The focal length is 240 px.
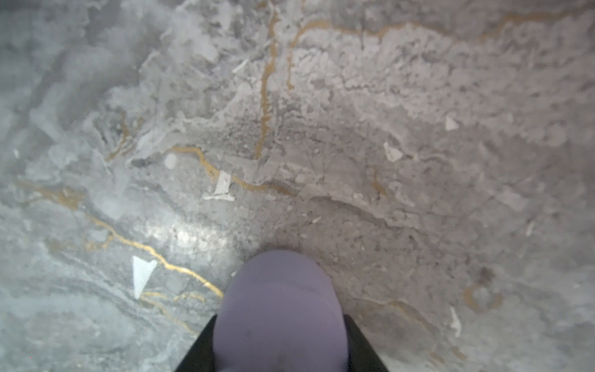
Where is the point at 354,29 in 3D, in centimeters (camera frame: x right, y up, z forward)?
(1.7, 4.5, 7.6)

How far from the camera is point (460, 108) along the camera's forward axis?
0.268ft

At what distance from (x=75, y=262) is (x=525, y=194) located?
17.0cm

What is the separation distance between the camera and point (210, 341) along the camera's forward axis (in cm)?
7.5

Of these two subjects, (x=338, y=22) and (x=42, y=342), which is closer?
(x=338, y=22)

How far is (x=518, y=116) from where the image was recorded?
82 mm

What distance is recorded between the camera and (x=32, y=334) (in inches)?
3.98

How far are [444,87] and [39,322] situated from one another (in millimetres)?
183

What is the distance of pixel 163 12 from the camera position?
75mm

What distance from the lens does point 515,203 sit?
88 mm

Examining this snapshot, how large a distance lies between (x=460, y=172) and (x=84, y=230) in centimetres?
14.0

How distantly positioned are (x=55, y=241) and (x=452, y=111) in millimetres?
153

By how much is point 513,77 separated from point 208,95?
0.317 ft

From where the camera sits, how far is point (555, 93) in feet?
0.265

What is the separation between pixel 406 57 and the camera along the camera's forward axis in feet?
0.257

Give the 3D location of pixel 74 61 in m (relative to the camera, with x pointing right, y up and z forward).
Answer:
(-0.075, 0.039, 0.077)

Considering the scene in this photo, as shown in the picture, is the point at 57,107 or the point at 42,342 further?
the point at 42,342

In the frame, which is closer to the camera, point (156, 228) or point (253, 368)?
point (253, 368)

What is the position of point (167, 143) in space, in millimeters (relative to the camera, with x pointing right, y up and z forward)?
(-46, 14, 83)

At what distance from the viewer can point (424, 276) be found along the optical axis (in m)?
0.094
